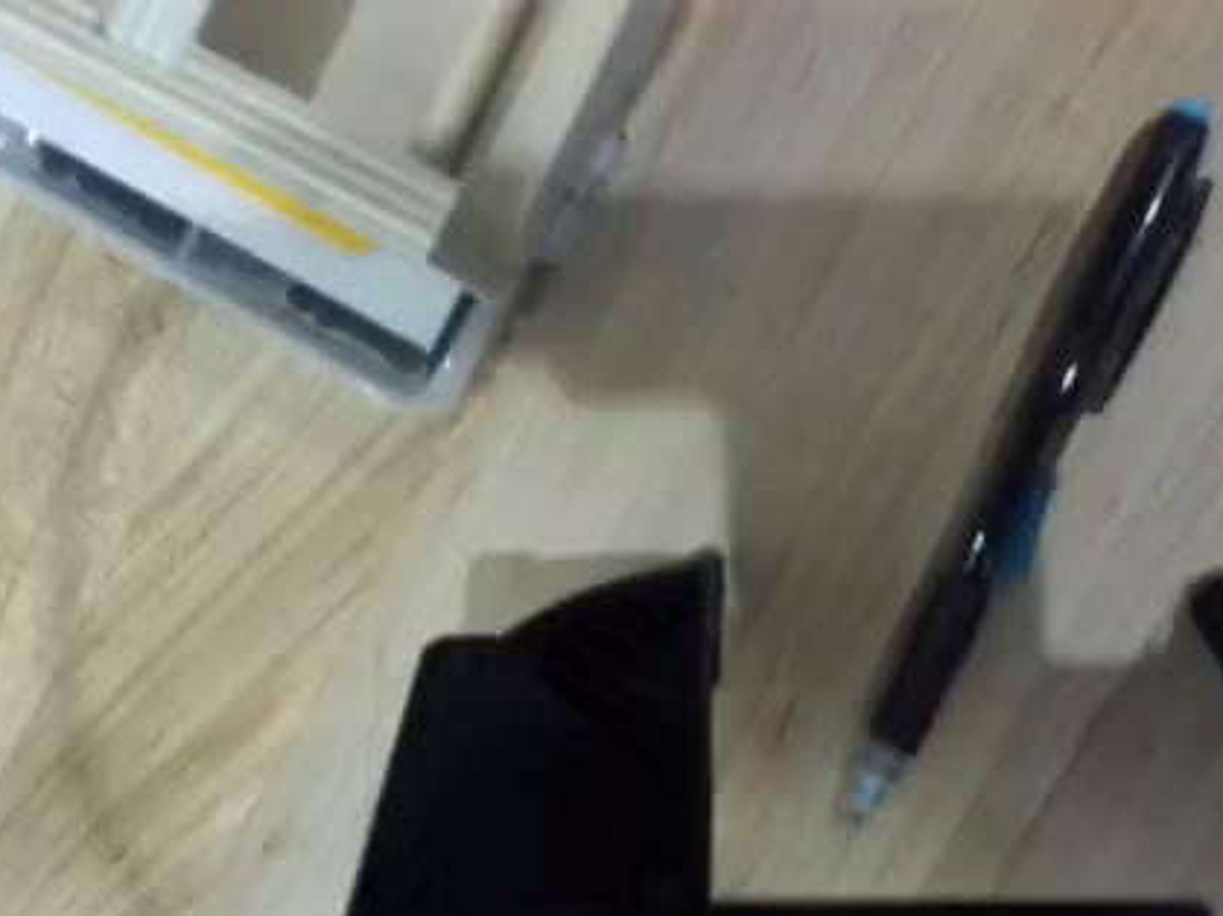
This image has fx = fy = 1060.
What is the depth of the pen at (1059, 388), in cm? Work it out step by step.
Actual span ≈ 14.7 cm
Opposite edges: (850, 808), (1202, 103)
Span in pixels = sqrt((1202 - 850)^2 + (808 - 103)^2) = 788 px
Distance from the camera = focal length * actual span / span in pixels = 1060 * 14.7 / 788 = 19.8 cm
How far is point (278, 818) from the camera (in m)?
0.206
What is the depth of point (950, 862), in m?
0.211
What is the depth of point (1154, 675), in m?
0.208
